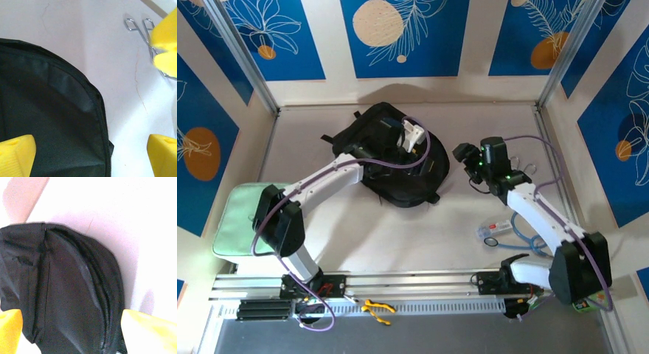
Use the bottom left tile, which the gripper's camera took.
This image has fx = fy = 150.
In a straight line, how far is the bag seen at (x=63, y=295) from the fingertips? Roughly 185 millimetres
